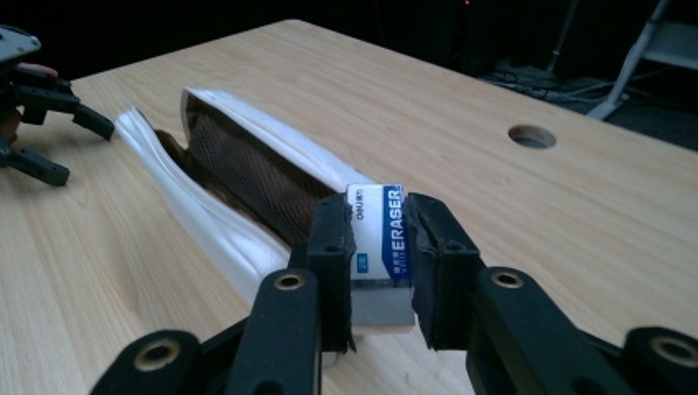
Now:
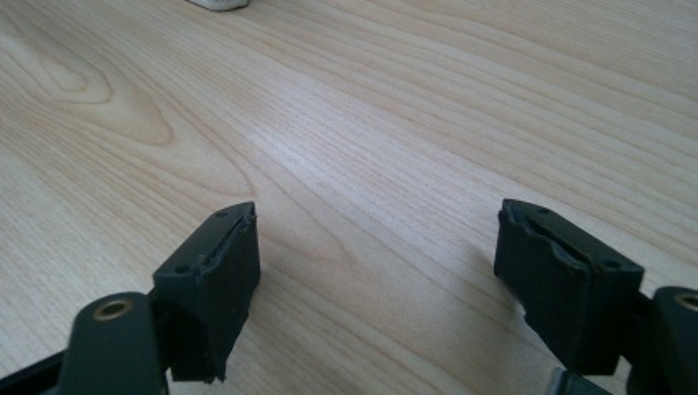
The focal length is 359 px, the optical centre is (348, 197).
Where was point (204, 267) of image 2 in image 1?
on the gripper
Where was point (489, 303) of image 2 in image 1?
out of view
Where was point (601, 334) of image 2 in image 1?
on the gripper
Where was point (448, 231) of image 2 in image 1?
out of view
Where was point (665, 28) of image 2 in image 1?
out of view
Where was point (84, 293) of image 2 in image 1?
out of view
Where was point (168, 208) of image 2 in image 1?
out of view
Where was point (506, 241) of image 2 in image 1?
on the gripper
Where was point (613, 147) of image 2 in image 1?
out of view
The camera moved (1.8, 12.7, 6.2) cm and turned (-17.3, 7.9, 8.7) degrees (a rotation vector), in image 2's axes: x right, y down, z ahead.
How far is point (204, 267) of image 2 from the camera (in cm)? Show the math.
Match in image 1: it moves with the camera, so can't triangulate
Depth: about 6.2 cm
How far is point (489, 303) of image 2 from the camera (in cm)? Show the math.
Match in image 1: out of view, so can't triangulate
Depth: about 10.2 cm
